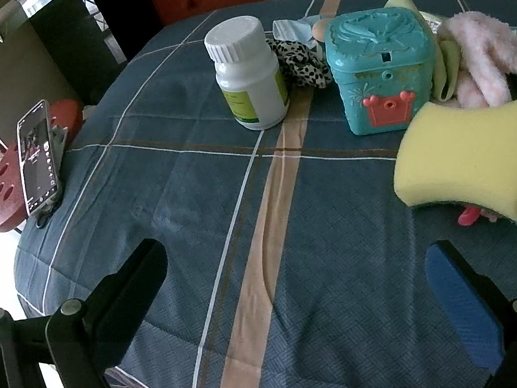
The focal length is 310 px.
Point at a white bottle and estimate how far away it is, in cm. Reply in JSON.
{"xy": [249, 74], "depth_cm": 24.6}
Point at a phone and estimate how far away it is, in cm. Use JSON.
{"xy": [38, 156], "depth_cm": 30.9}
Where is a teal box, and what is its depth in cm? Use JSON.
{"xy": [378, 69], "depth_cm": 19.8}
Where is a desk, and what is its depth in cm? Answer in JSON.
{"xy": [196, 191], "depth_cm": 26.1}
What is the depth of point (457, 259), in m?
0.084
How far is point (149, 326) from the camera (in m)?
0.186
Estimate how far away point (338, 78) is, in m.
0.216
